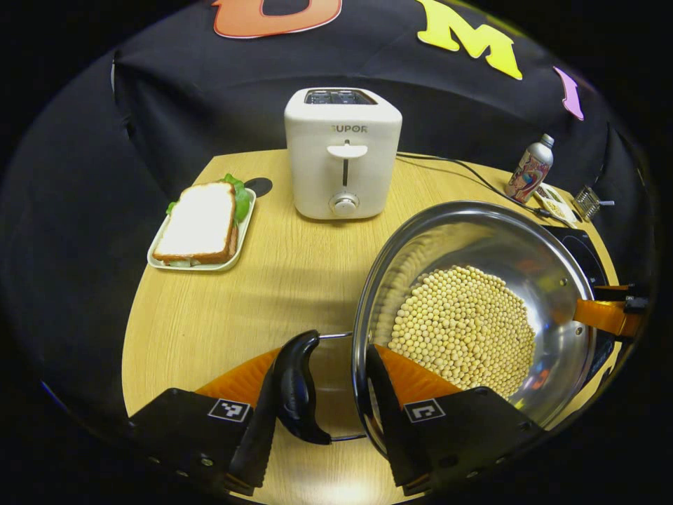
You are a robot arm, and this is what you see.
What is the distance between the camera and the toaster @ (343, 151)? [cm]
It's about 18.5 cm away.
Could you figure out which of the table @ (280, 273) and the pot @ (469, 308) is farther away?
The table sits farther back.
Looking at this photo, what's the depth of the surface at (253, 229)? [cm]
The depth is 26.7 cm.
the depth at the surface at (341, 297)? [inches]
Around 8.6 in.
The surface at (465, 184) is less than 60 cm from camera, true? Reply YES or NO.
YES
